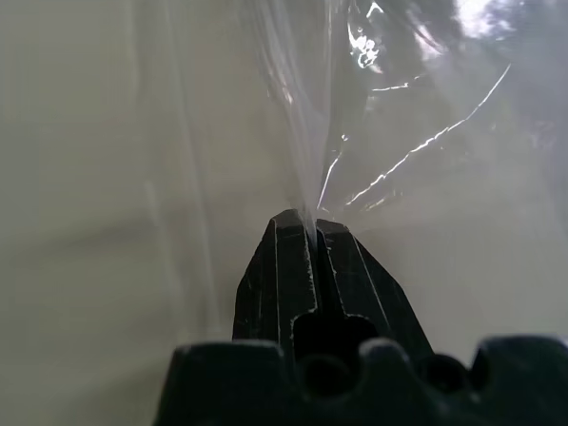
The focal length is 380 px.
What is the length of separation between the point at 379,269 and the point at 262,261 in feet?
0.075

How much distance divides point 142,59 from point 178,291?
7.2 centimetres

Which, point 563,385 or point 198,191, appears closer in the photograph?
point 563,385

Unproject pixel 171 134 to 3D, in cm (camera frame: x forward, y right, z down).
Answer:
(11.4, -3.4, -2.4)

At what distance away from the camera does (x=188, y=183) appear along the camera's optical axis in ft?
0.367

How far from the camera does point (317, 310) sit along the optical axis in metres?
0.064

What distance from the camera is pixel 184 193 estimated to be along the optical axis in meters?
0.111

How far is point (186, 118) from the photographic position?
116 mm

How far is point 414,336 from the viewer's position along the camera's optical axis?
62 mm

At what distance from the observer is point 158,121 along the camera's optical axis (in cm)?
11.3

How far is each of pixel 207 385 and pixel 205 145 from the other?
0.259 feet

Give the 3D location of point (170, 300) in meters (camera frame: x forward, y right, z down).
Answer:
(0.103, -0.031, 0.024)

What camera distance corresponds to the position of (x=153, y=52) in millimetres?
117

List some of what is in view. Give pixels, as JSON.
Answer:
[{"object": "thin film", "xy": [306, 164]}]

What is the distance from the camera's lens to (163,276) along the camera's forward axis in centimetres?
10.4

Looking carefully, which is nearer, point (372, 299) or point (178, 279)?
point (372, 299)

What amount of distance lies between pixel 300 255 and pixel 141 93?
7.6 cm
